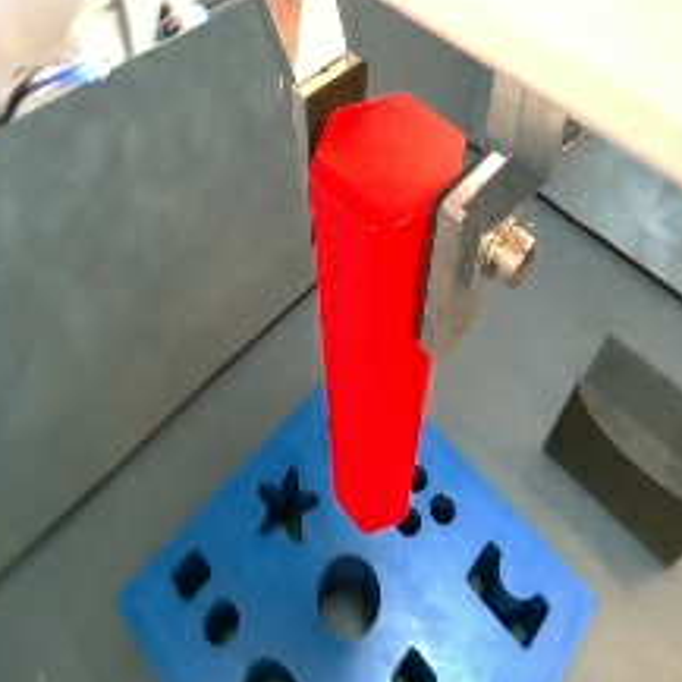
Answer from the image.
Is the spot at pixel 664,334 or is the spot at pixel 190,193 the farther one from the camera?
Answer:
spot at pixel 664,334
Checking: how far is the spot at pixel 17,520 from my camera right now (mm)?
Answer:
373
Of the spot at pixel 548,504 and the spot at pixel 545,350, which one is farther from the camera?
Answer:
spot at pixel 545,350
the depth at the spot at pixel 102,246 (mm)?
Answer:
398
Give an estimate of the distance between the spot at pixel 548,504 and the spot at pixel 281,463. Give it in mm.
Answer:
229
So how far away from us is the spot at pixel 281,463 in this picture (mm)?
Answer:
370
For the log: distance between the spot at pixel 17,520 and the spot at pixel 190,193 (mm)?
Answer:
239
What's the distance between the spot at pixel 664,334 and the spot at pixel 545,350 (mm)?
Answer:
136
